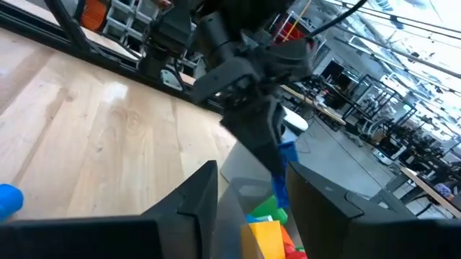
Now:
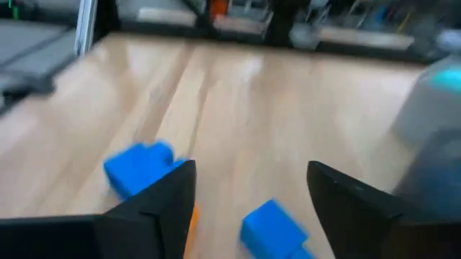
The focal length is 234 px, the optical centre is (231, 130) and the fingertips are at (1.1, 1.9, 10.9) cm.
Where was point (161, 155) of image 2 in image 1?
out of view
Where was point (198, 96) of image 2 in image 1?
[46, 110]
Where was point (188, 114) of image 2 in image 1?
[27, 130]
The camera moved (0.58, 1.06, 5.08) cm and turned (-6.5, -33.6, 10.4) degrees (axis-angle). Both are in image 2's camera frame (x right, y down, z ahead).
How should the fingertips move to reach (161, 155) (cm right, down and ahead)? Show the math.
Same point in image 1: out of view, so can't triangulate
Estimated depth ≈ 20.9 cm
Right of the camera = (x - centre x) * depth / focal length = (161 - 231) * 20.9 / 234 = -6.3 cm
Down from the camera = (y - centre y) * depth / focal length = (155 - 130) * 20.9 / 234 = 2.2 cm
Offset = (right, down, depth) - fingertips = (-6.3, 2.2, 20.9) - (1.1, 1.9, 10.9) = (-7.4, 0.3, 10.0) cm
Between the fingers? no
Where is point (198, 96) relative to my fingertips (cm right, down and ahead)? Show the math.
Same point in image 1: (46, 110)
Lens distortion: small, but there's too little parallax to triangulate reliably
Estimated depth ≈ 34.5 cm
Right of the camera = (x - centre x) * depth / focal length = (198 - 231) * 34.5 / 234 = -4.9 cm
Down from the camera = (y - centre y) * depth / focal length = (96 - 130) * 34.5 / 234 = -5.0 cm
Offset = (right, down, depth) - fingertips = (-4.9, -5.0, 34.5) - (1.1, 1.9, 10.9) = (-6.0, -6.9, 23.6) cm
Between the fingers? no
